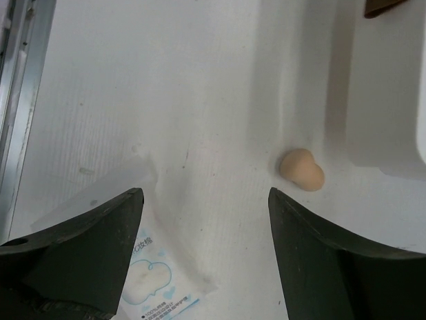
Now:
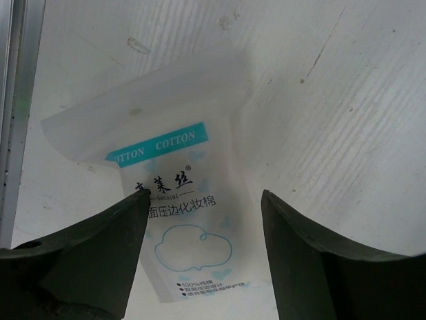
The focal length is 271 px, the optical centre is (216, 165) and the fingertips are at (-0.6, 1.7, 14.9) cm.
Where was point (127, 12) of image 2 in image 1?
[77, 155]
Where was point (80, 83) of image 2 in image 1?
[49, 201]
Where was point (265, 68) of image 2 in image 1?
[162, 165]
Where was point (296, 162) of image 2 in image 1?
[196, 211]
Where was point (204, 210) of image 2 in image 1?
[146, 247]
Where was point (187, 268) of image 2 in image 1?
[145, 297]
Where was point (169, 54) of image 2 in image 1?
[106, 170]
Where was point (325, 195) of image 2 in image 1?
[220, 226]
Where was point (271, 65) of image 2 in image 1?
[164, 163]
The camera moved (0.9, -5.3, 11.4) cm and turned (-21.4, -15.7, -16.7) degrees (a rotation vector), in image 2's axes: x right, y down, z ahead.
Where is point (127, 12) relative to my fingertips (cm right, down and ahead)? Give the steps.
Match in image 1: (77, 155)
Lens distortion: small
Corrected for the turn = (77, 155) rotated by (21.4, 15.7, 16.7) degrees = (175, 23)
Shift in x = 175 - 127 = 48 px
Pixels from centre = 175 - 216 = -41 px
Depth = (focal length * move right - pixels from centre * move ahead) / shift = (271 * 0.9 - (-41) * 11.4) / 48 = (243.9 - (-467.4)) / 48 = 711.3 / 48 = 14.8 cm
Right of the camera = (x - centre x) * depth / focal length = (127 - 216) * 14.8 / 271 = -4.9 cm
Down from the camera = (y - centre y) * depth / focal length = (12 - 165) * 14.8 / 271 = -8.4 cm
Offset = (right, down, depth) - fingertips = (-4.9, -8.4, 14.8) - (-0.6, 1.7, 14.9) = (-4.3, -10.1, -0.1) cm
If I closed now, would that point be between the fingertips? no
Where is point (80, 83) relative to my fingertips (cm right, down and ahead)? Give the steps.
Match in image 1: (49, 201)
Lens distortion: small
Corrected for the turn = (49, 201) rotated by (21.4, 15.7, 16.7) degrees = (144, 64)
Shift in x = 144 - 80 = 64 px
Pixels from centre = 144 - 216 = -72 px
Depth = (focal length * move right - pixels from centre * move ahead) / shift = (271 * 0.9 - (-72) * 11.4) / 64 = (243.9 - (-820.8)) / 64 = 1064.7 / 64 = 16.6 cm
Right of the camera = (x - centre x) * depth / focal length = (80 - 216) * 16.6 / 271 = -8.3 cm
Down from the camera = (y - centre y) * depth / focal length = (83 - 165) * 16.6 / 271 = -5.0 cm
Offset = (right, down, depth) - fingertips = (-8.3, -5.0, 16.6) - (-0.6, 1.7, 14.9) = (-7.7, -6.7, 1.7) cm
If I closed now, would that point be between the fingertips? no
